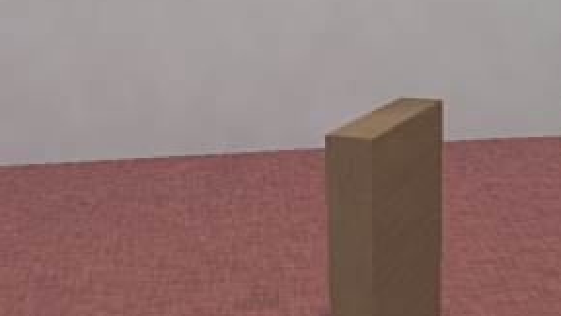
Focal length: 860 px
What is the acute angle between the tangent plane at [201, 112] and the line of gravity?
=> 0°
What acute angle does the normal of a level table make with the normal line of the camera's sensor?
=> 74°
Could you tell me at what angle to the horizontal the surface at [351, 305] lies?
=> 90°
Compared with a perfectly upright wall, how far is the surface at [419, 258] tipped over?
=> 0°
